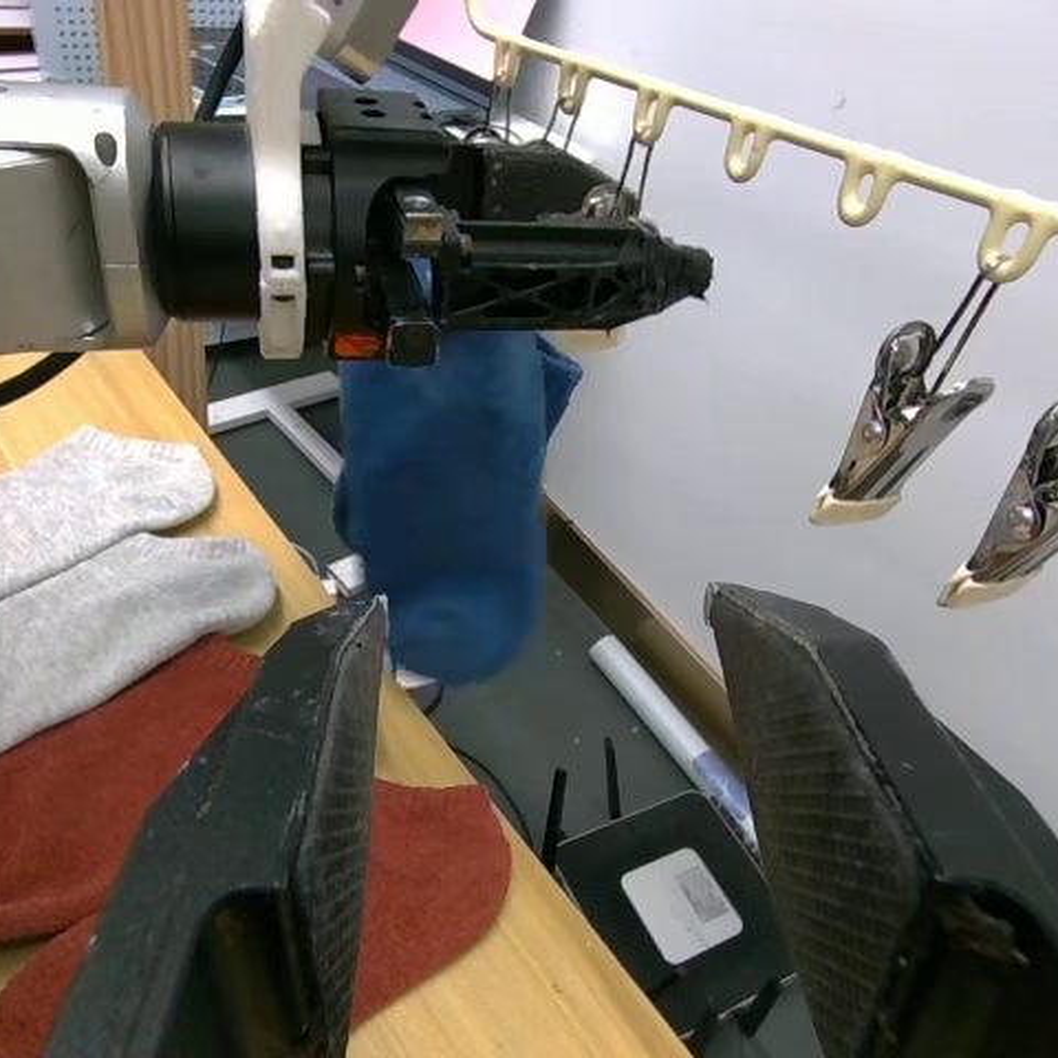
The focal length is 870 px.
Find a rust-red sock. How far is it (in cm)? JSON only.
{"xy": [439, 865], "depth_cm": 30.5}
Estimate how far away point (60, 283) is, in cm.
19.4
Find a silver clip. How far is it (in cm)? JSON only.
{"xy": [865, 490], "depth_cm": 24.6}
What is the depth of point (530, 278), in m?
0.210
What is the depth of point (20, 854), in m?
0.285
